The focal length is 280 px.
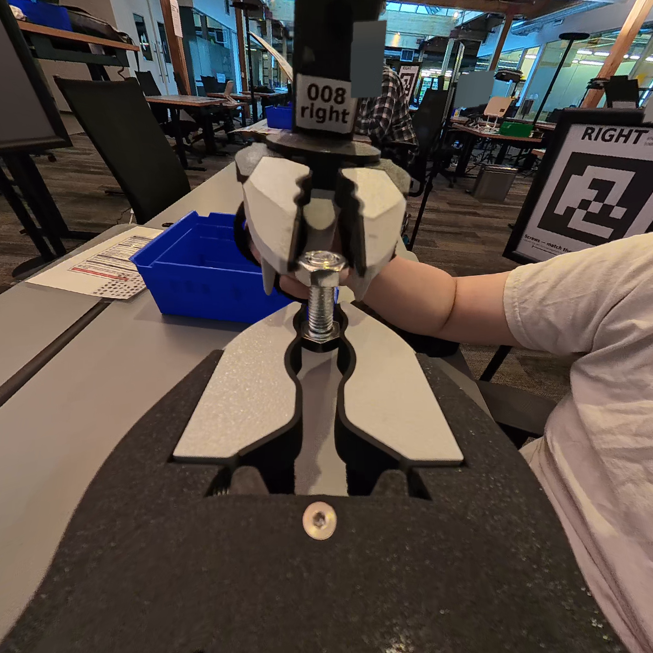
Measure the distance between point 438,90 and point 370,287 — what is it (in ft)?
7.747

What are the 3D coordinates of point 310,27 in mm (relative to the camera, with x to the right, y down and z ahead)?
(-9, -160, 147)

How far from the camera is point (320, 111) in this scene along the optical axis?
0.596ft

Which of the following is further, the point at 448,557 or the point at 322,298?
the point at 322,298

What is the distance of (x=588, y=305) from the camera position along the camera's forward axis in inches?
11.27

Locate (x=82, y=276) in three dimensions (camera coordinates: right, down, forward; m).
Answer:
(-0.453, -0.095, 0.514)

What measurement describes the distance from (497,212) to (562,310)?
369.9cm

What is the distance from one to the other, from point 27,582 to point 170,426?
0.288 metres

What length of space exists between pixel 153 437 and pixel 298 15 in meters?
0.205

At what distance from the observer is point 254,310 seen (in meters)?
0.433

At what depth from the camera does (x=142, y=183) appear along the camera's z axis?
1019 millimetres

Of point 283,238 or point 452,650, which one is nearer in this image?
point 452,650

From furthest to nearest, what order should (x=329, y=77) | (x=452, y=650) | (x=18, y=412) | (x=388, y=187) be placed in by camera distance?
(x=18, y=412) → (x=329, y=77) → (x=388, y=187) → (x=452, y=650)

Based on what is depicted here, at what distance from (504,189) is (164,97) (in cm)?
442.9

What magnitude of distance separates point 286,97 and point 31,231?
14.794 ft

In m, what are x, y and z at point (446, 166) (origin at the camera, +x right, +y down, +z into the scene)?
(1.837, -2.477, 4.321)

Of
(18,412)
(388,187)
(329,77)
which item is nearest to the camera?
(388,187)

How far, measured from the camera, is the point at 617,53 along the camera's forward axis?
4061mm

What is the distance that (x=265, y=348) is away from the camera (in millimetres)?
95

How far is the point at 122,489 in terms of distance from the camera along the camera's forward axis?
0.057 metres

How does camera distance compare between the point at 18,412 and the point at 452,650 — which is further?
the point at 18,412

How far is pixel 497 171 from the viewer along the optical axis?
3.389 metres

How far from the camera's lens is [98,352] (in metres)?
0.385
